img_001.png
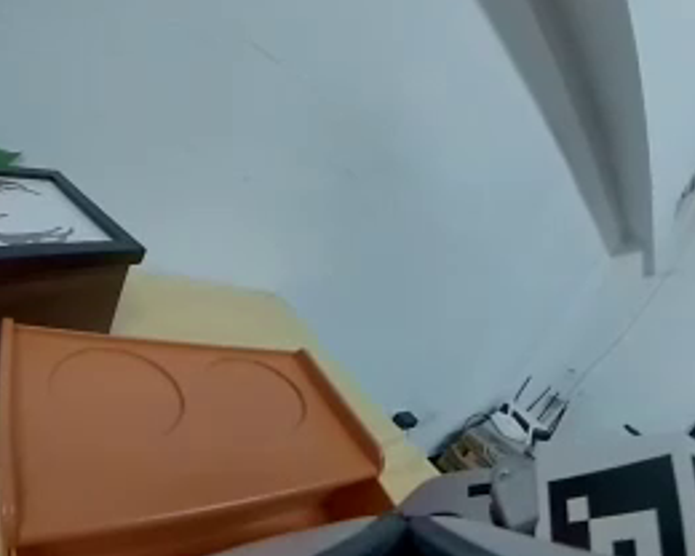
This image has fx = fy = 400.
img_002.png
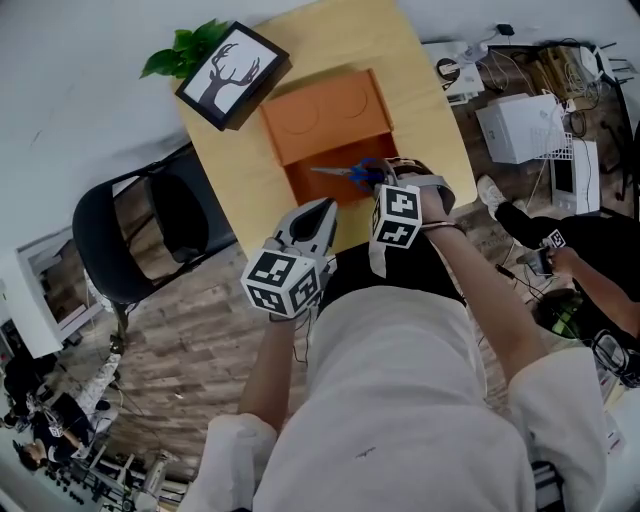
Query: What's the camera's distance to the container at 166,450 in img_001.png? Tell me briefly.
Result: Looks like 22.0 cm.
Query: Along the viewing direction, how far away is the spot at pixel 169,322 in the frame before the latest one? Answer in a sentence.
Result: The spot at pixel 169,322 in the frame before the latest one sits about 45.8 cm away.
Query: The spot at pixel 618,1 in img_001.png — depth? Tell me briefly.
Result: Roughly 54.7 cm.
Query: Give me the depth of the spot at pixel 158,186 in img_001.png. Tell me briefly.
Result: Depth: 48.4 cm.
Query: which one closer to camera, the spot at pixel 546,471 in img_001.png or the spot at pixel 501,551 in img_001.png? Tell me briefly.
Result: Looks like the spot at pixel 501,551 in img_001.png.
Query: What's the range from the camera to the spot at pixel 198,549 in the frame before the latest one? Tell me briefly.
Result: Close to 22.8 cm.
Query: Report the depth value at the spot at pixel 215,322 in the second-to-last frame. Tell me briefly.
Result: Roughly 51.0 cm.
